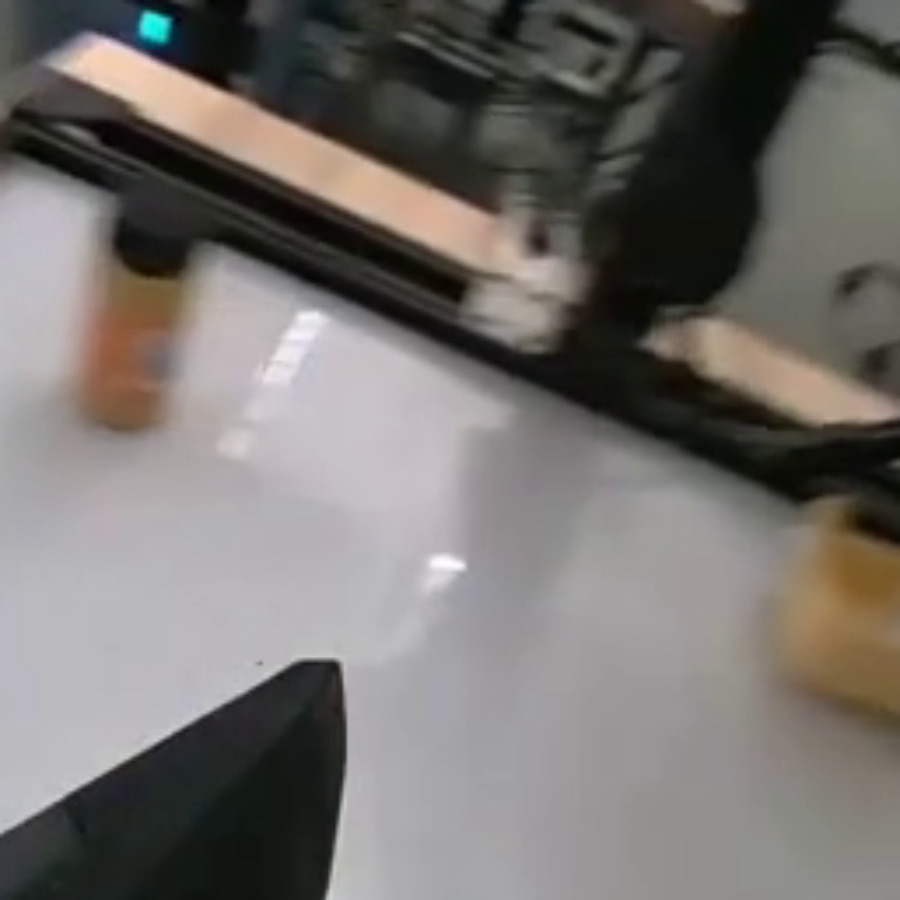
Relative to the camera, the black lid sits at a depth of 19.1 inches.
The breadth of the black lid is about 1.4 inches.
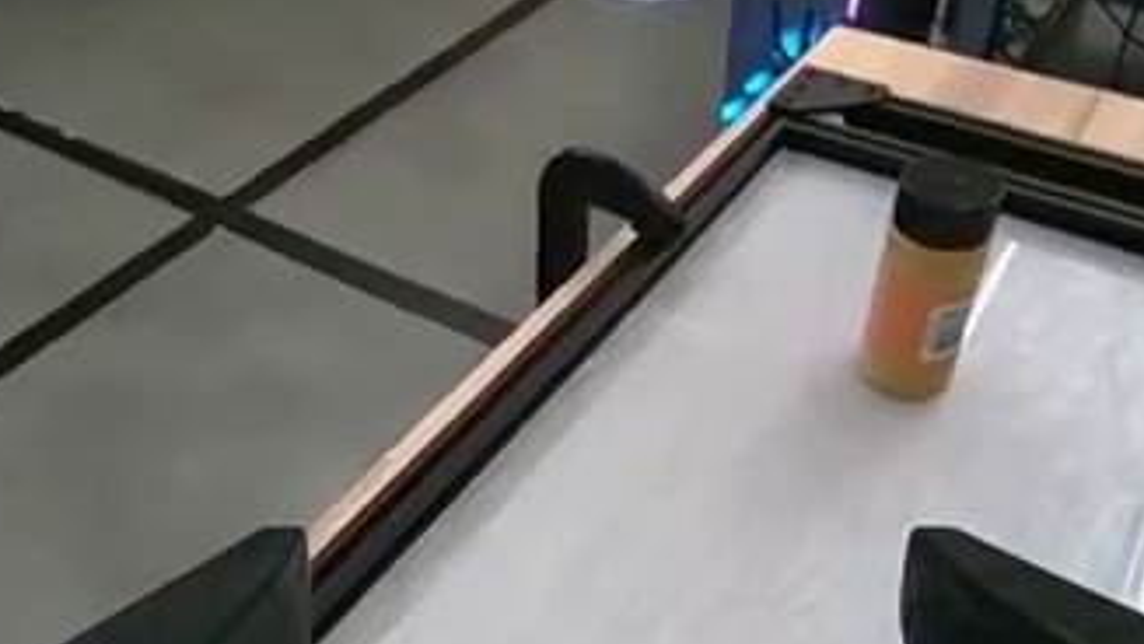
Relative to the camera, the orange jar sits at a depth of 19.5 inches.
The breadth of the orange jar is about 1.7 inches.
